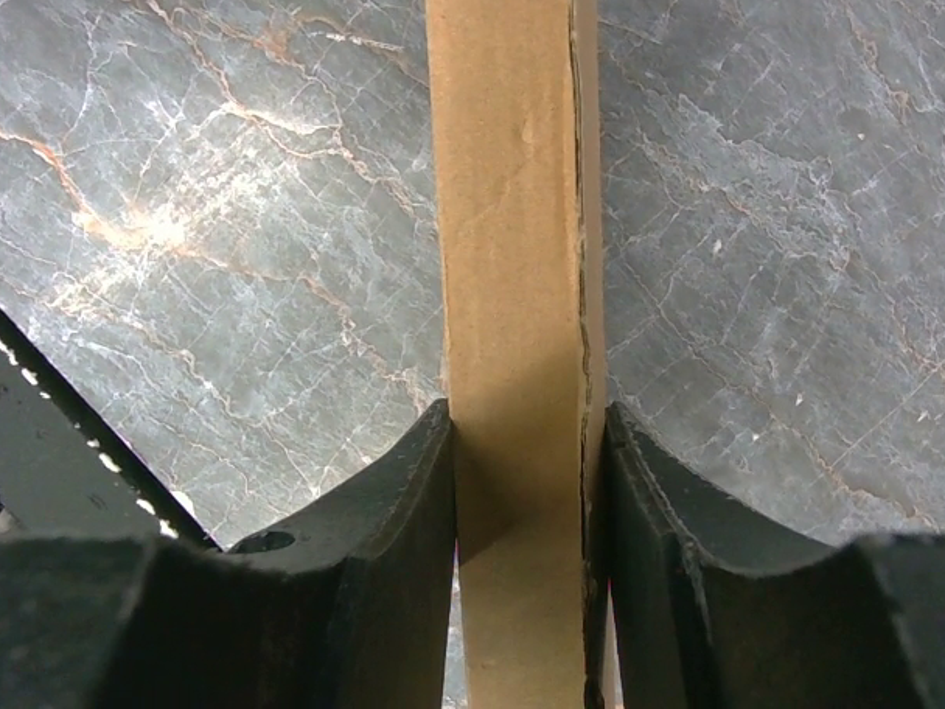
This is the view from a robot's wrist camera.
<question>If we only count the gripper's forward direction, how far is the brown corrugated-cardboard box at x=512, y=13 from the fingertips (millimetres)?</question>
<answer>approximately 33 mm</answer>
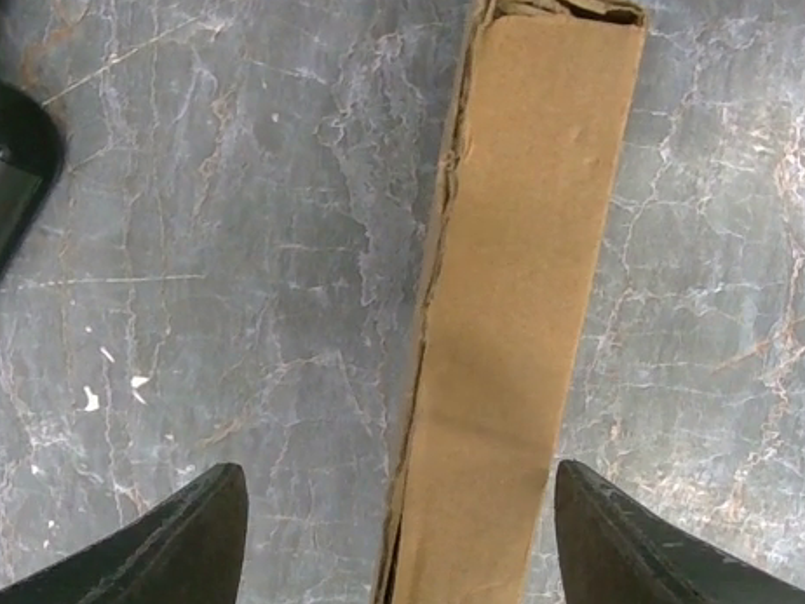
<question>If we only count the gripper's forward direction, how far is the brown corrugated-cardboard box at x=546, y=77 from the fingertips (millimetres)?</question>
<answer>approximately 50 mm</answer>
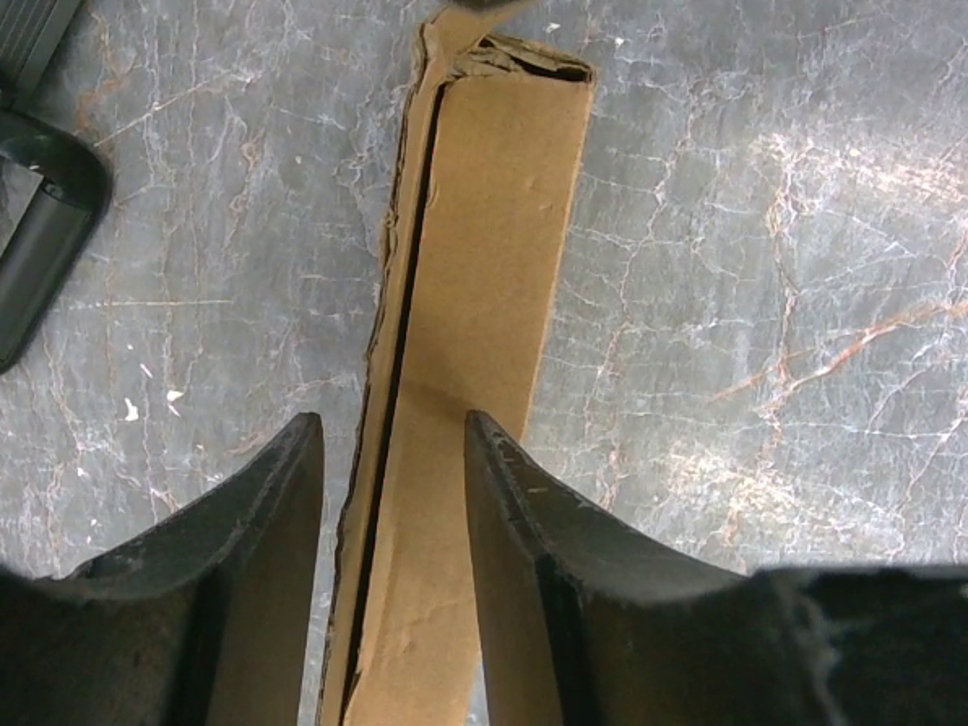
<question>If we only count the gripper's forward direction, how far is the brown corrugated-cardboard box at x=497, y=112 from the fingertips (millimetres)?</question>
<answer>approximately 41 mm</answer>
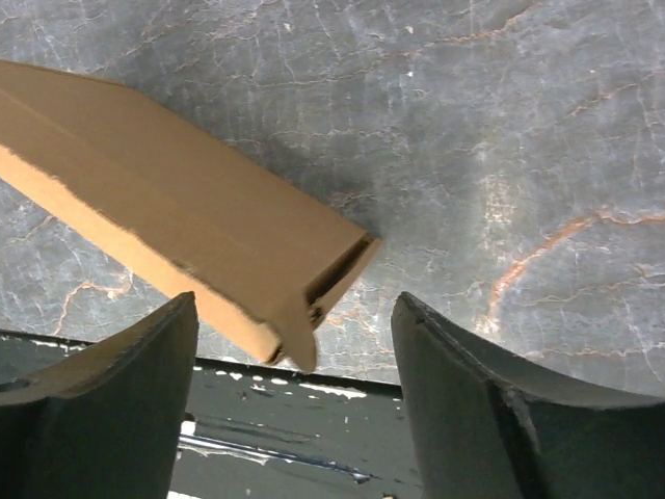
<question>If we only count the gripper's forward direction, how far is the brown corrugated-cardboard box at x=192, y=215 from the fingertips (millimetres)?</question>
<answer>approximately 47 mm</answer>
